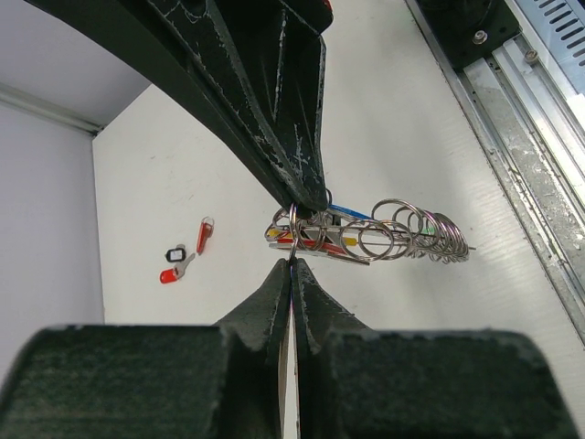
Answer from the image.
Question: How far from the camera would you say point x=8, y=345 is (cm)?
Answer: approximately 57.7 cm

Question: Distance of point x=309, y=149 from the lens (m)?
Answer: approximately 0.145 m

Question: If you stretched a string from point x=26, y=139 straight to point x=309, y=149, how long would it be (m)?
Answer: approximately 0.832 m

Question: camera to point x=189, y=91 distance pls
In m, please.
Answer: approximately 0.127 m

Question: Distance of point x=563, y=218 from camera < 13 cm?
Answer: no

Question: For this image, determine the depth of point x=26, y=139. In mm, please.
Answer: approximately 739 mm

